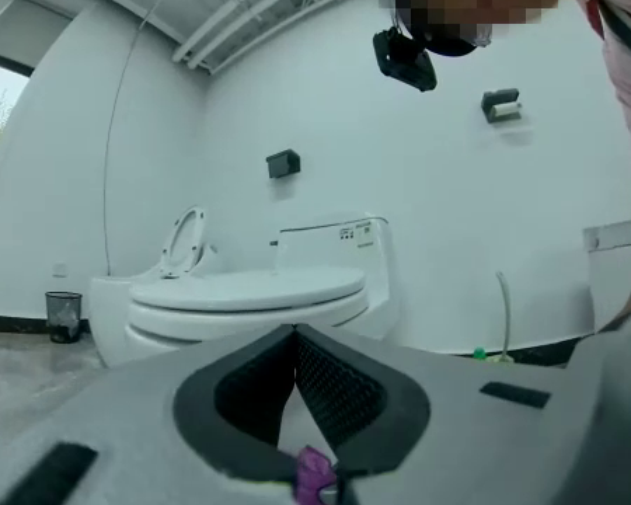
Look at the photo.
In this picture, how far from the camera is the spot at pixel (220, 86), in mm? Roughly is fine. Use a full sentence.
The distance between the camera and the spot at pixel (220, 86) comes out to 1620 millimetres.
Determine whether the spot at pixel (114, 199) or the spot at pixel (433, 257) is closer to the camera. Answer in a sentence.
Of the spot at pixel (114, 199) and the spot at pixel (433, 257), the shallower in depth is the spot at pixel (433, 257).
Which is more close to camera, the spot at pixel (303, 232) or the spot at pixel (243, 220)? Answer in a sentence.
Of the spot at pixel (303, 232) and the spot at pixel (243, 220), the one in front from the camera's view is the spot at pixel (303, 232).
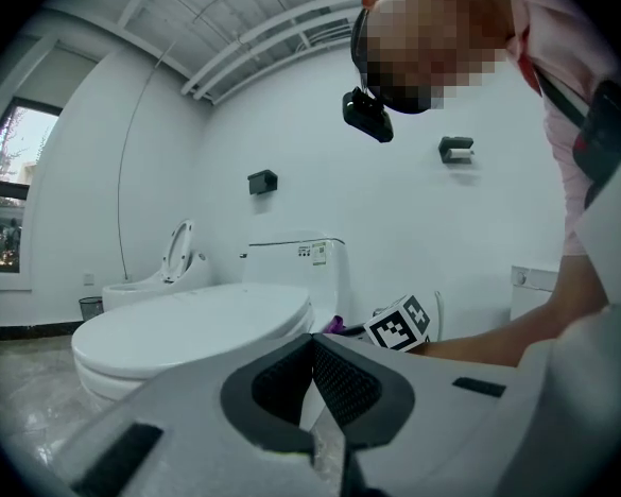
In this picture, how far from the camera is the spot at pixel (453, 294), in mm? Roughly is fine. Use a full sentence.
The distance between the camera and the spot at pixel (453, 294) comes out to 589 millimetres.
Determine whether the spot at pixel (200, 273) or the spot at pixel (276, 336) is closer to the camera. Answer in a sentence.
Of the spot at pixel (200, 273) and the spot at pixel (276, 336), the shallower in depth is the spot at pixel (276, 336).
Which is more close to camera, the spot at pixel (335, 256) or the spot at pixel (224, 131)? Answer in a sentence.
Of the spot at pixel (335, 256) and the spot at pixel (224, 131), the one in front from the camera's view is the spot at pixel (335, 256).
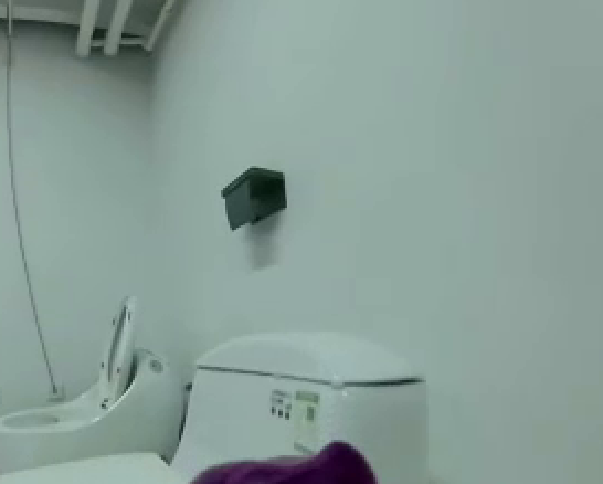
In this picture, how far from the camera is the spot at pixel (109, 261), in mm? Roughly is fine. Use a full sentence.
The distance between the camera and the spot at pixel (109, 261) comes out to 1635 millimetres.
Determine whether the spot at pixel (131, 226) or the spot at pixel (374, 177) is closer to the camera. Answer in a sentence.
Of the spot at pixel (131, 226) and the spot at pixel (374, 177), the shallower in depth is the spot at pixel (374, 177).
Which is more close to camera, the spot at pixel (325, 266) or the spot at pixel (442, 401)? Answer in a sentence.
Of the spot at pixel (325, 266) and the spot at pixel (442, 401), the one in front from the camera's view is the spot at pixel (442, 401).
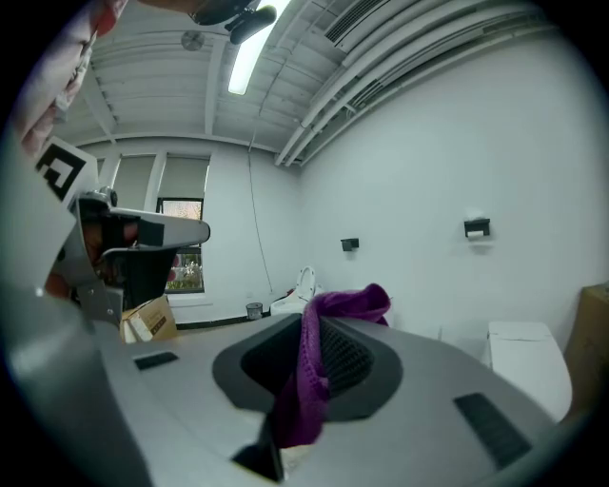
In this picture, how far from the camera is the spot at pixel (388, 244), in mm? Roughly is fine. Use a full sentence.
The distance between the camera and the spot at pixel (388, 244) comes out to 1211 millimetres.
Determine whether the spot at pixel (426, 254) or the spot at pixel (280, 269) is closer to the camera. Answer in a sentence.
Of the spot at pixel (426, 254) and the spot at pixel (280, 269), the shallower in depth is the spot at pixel (426, 254).
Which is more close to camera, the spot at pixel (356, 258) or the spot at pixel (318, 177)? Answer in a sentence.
Of the spot at pixel (356, 258) and the spot at pixel (318, 177), the one in front from the camera's view is the spot at pixel (356, 258).
